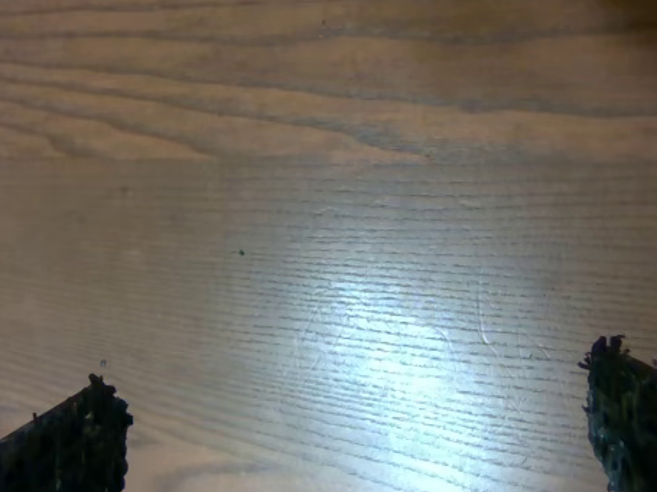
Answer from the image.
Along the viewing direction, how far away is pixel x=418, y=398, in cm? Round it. About 23 centimeters from the camera.
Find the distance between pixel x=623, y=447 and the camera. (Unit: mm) Pixel x=623, y=447 sits about 73 millimeters away.
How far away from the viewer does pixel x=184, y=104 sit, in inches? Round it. About 9 inches.
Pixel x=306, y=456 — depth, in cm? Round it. It's about 27 centimeters away.
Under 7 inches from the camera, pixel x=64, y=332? nope
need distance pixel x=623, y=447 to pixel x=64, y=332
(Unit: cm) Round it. They're about 32 centimeters apart.
